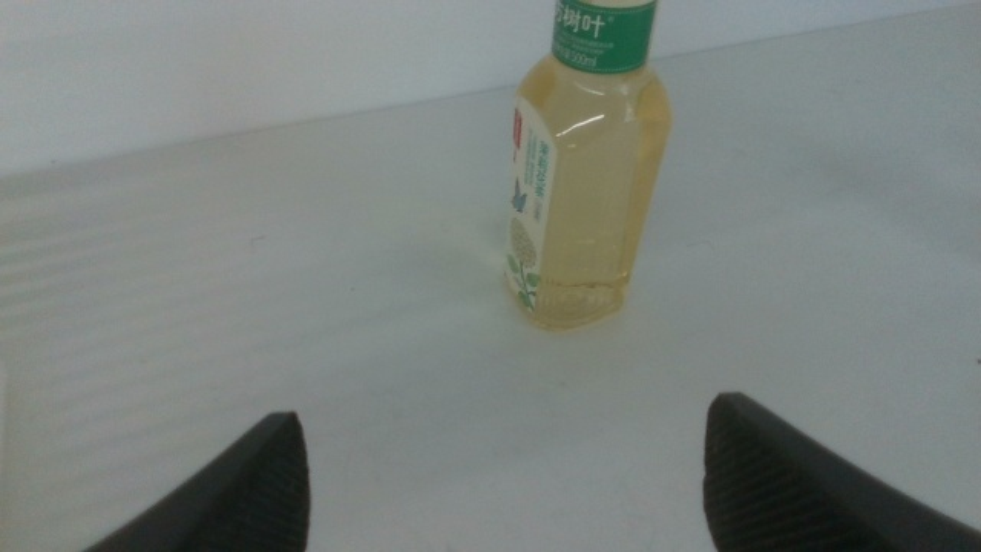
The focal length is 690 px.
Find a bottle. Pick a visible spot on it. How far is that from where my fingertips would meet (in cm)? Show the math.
Where the fingertips would meet: pixel (513, 456), depth ~ 11.9 cm
Bottle: pixel (590, 109), depth ~ 29.1 cm
Ahead = object depth - fingertip depth = 29.1 - 11.9 = 17.2 cm
Right of the fingertips ~ 3.8 cm
Down from the fingertips ~ -10.1 cm
Total distance = sqrt(ahead**2 + right**2 + down**2) = sqrt(17.2**2 + 3.8**2 + (-10.1)**2) = 20.3 cm
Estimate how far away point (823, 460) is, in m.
0.093
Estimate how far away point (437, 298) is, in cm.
40.9
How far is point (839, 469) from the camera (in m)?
0.090
